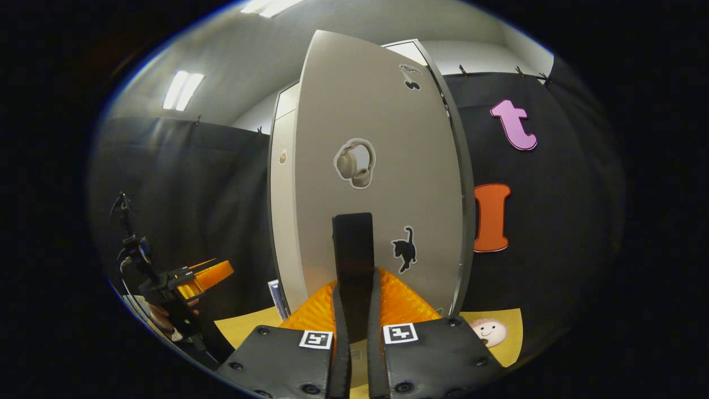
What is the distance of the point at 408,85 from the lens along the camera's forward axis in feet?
0.600

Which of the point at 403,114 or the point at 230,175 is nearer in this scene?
the point at 403,114

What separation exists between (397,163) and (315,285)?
14.0 cm

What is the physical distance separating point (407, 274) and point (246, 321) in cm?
56.4

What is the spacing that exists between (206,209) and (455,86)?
5.178 feet

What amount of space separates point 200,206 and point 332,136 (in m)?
1.267

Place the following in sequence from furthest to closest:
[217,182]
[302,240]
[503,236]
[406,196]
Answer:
[217,182], [503,236], [406,196], [302,240]

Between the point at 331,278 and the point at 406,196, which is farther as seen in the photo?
the point at 406,196

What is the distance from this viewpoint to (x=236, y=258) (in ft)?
3.080

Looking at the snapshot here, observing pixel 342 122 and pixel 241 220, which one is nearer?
pixel 342 122

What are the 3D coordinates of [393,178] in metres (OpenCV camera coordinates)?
(0.035, -0.022, 0.163)

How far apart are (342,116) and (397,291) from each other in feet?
0.531

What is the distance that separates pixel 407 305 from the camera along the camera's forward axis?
0.270 ft

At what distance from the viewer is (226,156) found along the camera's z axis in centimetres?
100.9

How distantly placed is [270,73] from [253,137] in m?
1.355

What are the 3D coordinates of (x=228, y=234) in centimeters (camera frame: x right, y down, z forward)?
(-81.0, 25.1, 95.2)

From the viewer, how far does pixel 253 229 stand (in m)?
1.032

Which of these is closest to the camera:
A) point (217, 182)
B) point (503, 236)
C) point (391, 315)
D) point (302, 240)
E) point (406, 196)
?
point (391, 315)

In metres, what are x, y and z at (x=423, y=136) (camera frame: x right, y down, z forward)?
(0.076, -0.080, 0.181)

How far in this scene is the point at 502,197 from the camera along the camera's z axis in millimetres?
468

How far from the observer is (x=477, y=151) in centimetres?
51.6

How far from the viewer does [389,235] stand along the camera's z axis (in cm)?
15.7

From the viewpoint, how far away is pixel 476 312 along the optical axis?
384 millimetres
